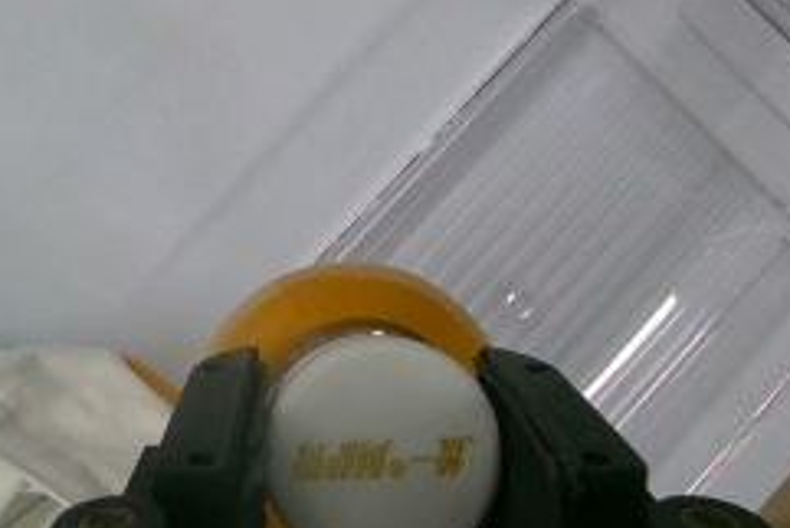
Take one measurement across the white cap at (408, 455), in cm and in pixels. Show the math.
Actual size ≈ 2.9 cm
Edges: (273, 455), (496, 455)
Size in the image = 496 − 273 = 223 px
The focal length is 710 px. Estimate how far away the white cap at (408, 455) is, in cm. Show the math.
Depth = focal length × actual size ÷ size in the image = 710 × 2.9 ÷ 223 = 9.2 cm
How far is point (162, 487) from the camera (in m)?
0.075
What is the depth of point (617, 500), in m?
0.075
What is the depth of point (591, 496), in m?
0.074
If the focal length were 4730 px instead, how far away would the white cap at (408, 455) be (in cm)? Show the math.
Depth = focal length × actual size ÷ size in the image = 4730 × 2.9 ÷ 223 = 61.5 cm
